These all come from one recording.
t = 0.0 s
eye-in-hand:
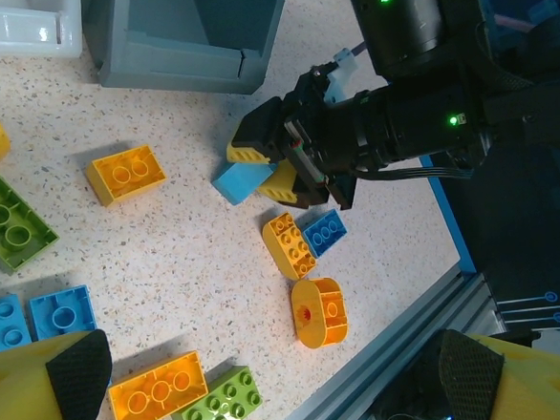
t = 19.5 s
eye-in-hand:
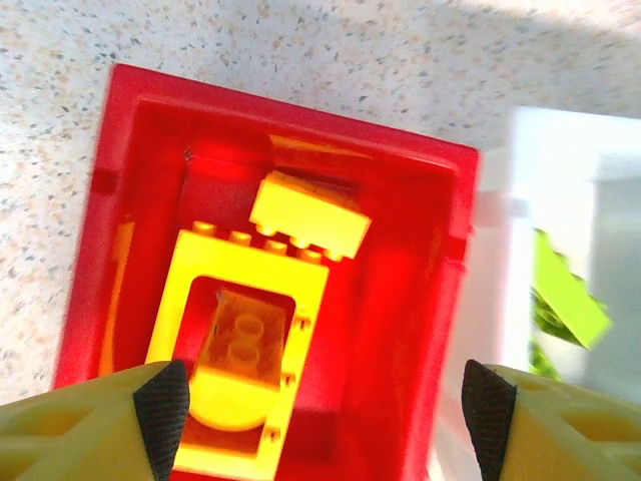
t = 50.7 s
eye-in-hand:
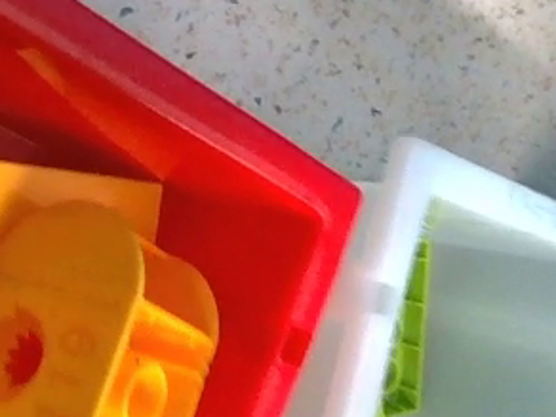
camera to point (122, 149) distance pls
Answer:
15.2 centimetres
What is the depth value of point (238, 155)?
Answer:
13.3 centimetres
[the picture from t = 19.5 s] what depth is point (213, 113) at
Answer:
11.8 centimetres
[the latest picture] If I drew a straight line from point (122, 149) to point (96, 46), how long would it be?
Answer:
4.0 centimetres
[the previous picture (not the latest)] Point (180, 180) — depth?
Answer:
17.9 centimetres
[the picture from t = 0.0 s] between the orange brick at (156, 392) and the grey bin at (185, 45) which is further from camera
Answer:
the grey bin
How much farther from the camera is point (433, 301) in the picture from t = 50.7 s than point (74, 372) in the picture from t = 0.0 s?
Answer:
20.5 centimetres
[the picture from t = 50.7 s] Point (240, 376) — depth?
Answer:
14.7 centimetres
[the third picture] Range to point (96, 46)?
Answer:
11.4 centimetres
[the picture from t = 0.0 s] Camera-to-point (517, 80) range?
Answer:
20.1 centimetres
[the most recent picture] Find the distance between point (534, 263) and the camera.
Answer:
25.4 centimetres
